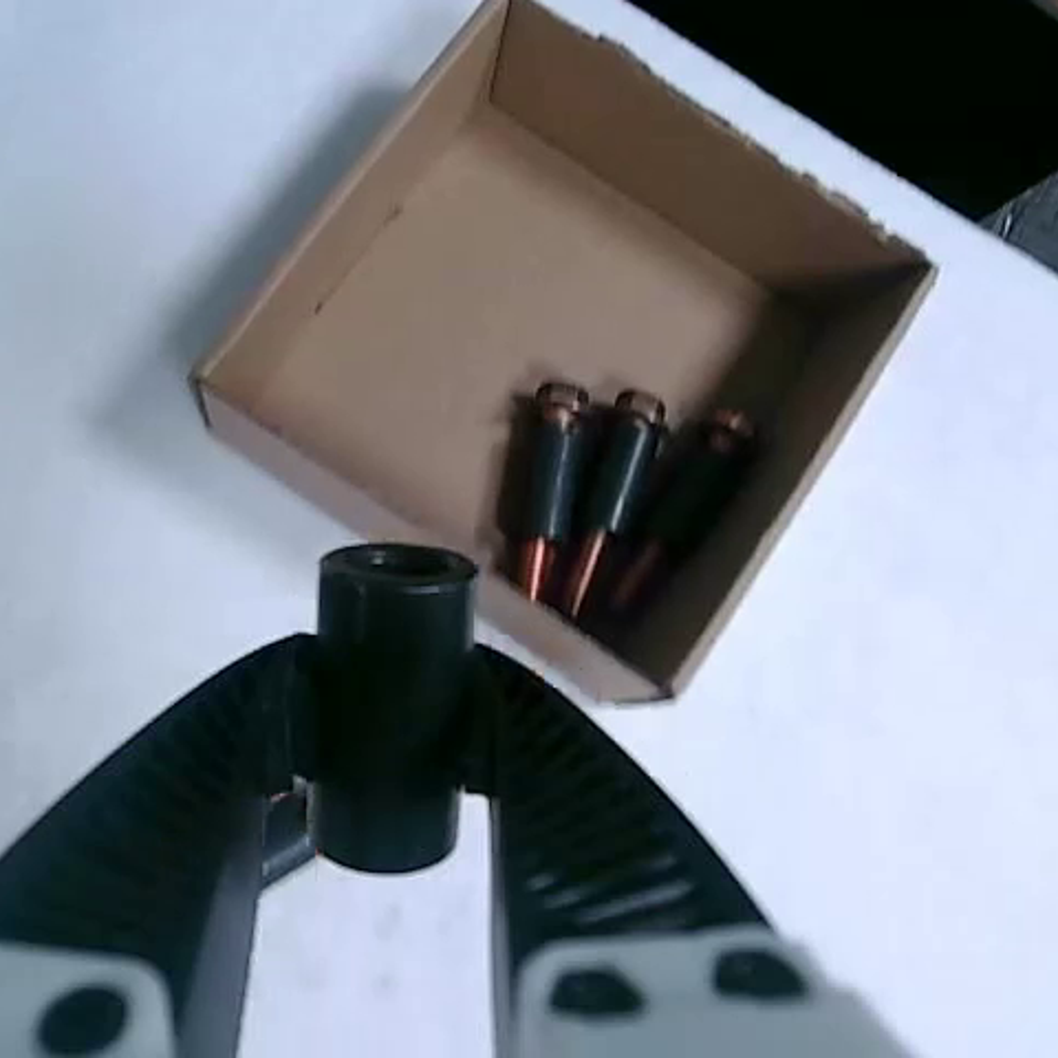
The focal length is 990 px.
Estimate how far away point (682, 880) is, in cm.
9.0
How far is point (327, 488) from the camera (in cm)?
28.2
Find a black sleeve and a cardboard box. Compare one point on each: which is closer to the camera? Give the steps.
Black sleeve: at (395, 596), depth ≈ 11.7 cm
Cardboard box: at (450, 267), depth ≈ 32.5 cm
Compare the depths: 11.7 < 32.5
Closer to the camera: black sleeve
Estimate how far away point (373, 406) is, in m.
0.311
